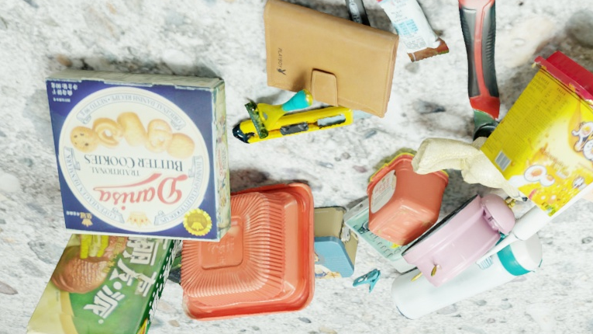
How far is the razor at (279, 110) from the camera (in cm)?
74.5
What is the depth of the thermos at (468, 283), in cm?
96.6
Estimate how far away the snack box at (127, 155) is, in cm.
79.1
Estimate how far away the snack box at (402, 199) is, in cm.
84.6
